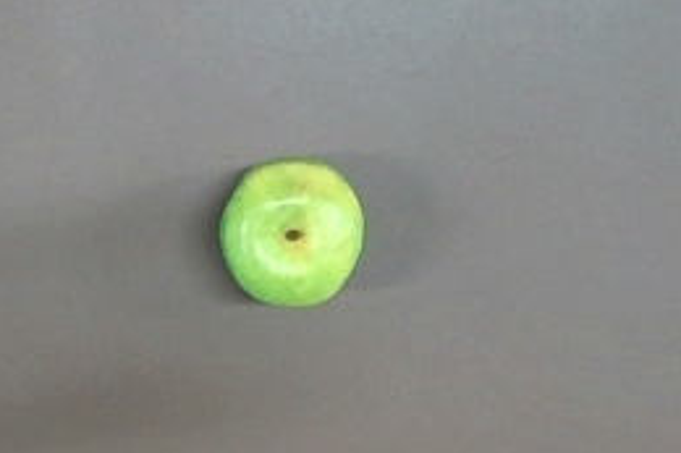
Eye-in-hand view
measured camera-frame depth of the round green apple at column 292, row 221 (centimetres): 51.7
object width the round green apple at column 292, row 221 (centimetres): 7.3
